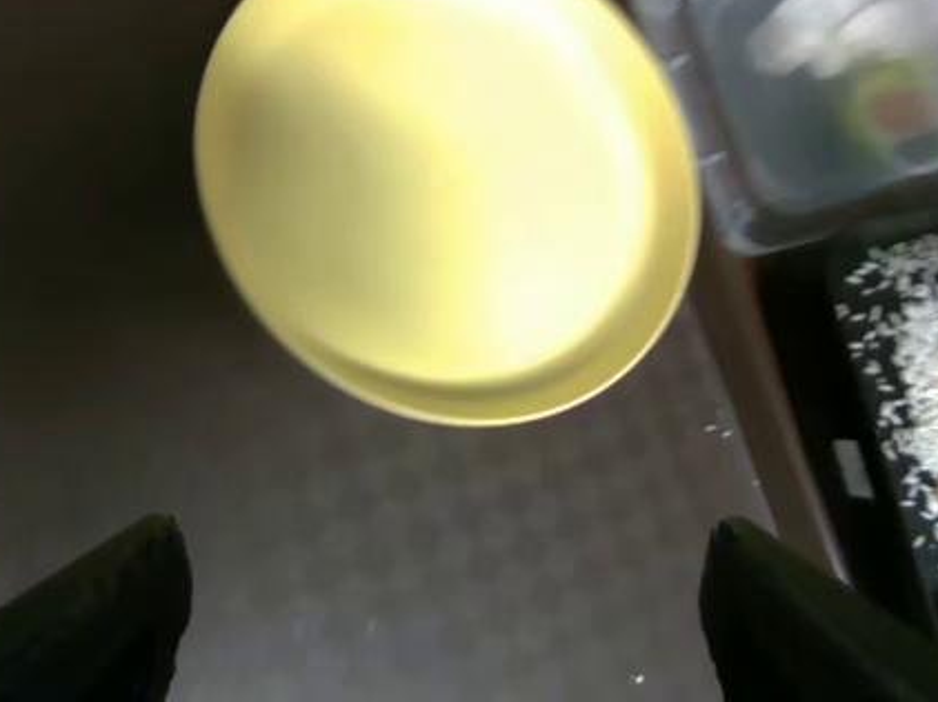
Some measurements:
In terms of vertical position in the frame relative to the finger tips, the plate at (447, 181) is further up.
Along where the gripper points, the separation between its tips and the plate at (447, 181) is 193 millimeters.
